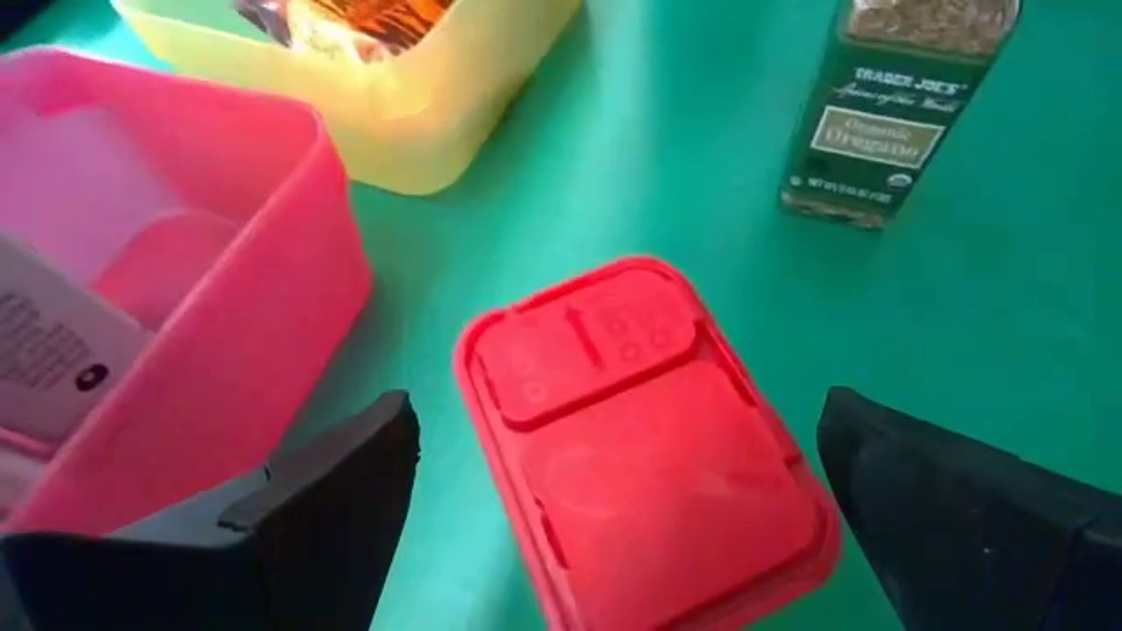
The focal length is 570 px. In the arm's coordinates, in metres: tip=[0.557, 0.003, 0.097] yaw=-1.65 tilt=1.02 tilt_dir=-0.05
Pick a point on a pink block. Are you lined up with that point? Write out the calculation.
Pink block: at (640, 437)
Going straight down, the gripper lands at: (619, 421)
Offset right in the picture ≈ 0.003 m
Offset up in the picture ≈ -0.011 m
Picture right, in the arm's axes = (cos(yaw), sin(yaw)) = (cos(-1.65), sin(-1.65)) = (-0.079, -0.997)
Picture up, in the arm's axes = (-sin(yaw), cos(yaw)) = (0.997, -0.079)
Move = offset right · picture right + offset up · picture up = 0.003 · (-0.079, -0.997) + (-0.011) · (0.997, -0.079) = (-0.011, -0.002) m
New position = tip + move = (0.557, 0.003) + (-0.011, -0.002) = (0.546, 0.001) m
Length of the move = √((-0.011)² + (-0.002)²) = 0.011 m
Lined up (within 0.02 m)? 0.011 < 0.02, so yes
